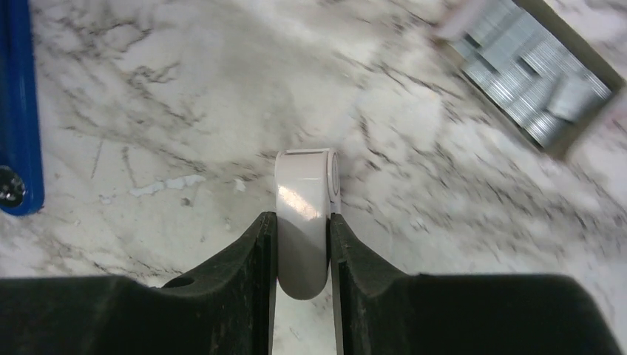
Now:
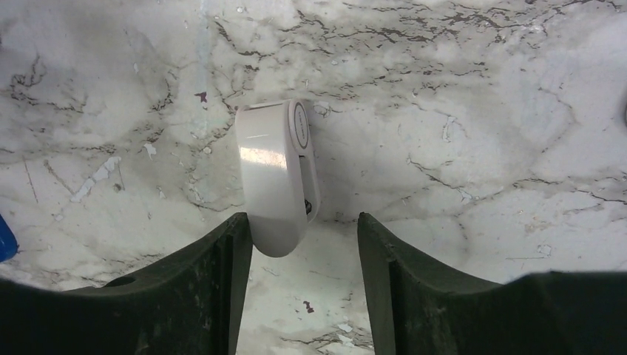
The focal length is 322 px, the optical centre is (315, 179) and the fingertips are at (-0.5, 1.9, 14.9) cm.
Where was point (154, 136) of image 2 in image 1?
[250, 176]
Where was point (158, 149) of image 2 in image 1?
[248, 188]
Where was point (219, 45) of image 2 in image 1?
[355, 135]
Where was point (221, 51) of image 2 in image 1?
[354, 141]
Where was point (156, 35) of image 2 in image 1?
[302, 100]
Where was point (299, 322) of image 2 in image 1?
out of view
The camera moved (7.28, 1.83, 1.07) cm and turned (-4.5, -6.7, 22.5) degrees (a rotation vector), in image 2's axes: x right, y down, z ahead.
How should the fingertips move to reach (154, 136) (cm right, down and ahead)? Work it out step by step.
In image 1: (250, 176)
Lens distortion: small
Without the rotation = (250, 176) rotated by (4.5, 6.7, -22.5) degrees = (286, 169)
Disparity in x = 286 − 154 = 132 px
Pixels from centre = 286 − 315 = -29 px
Depth = (focal length × move right − pixels from centre × move ahead) / disparity = (322 × 7.28 − (-29) × 1.07) / 132 = (2344.16 − (-31.03)) / 132 = 2375.19 / 132 = 18.0 cm
Right of the camera = (x − centre x) × depth / focal length = (154 − 315) × 18.0 / 322 = -9.0 cm
Down from the camera = (y − centre y) × depth / focal length = (136 − 179) × 18.0 / 322 = -2.4 cm
Offset = (right, down, depth) − fingertips = (-9.0, -2.4, 18.0) − (-0.5, 1.9, 14.9) = (-8.5, -4.3, 3.1) cm
Between the fingers? no
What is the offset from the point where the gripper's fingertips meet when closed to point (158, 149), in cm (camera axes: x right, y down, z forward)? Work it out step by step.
In image 1: (248, 188)
Lens distortion: small
Without the rotation = (248, 188) rotated by (4.5, 6.7, -22.5) degrees = (289, 181)
Disparity in x = 289 − 158 = 131 px
Pixels from centre = 289 − 315 = -26 px
Depth = (focal length × move right − pixels from centre × move ahead) / disparity = (322 × 7.28 − (-26) × 1.07) / 131 = (2344.16 − (-27.82)) / 131 = 2371.98 / 131 = 18.1 cm
Right of the camera = (x − centre x) × depth / focal length = (158 − 315) × 18.1 / 322 = -8.8 cm
Down from the camera = (y − centre y) × depth / focal length = (149 − 179) × 18.1 / 322 = -1.7 cm
Offset = (right, down, depth) − fingertips = (-8.8, -1.7, 18.1) − (-0.5, 1.9, 14.9) = (-8.3, -3.6, 3.2) cm
Between the fingers? no
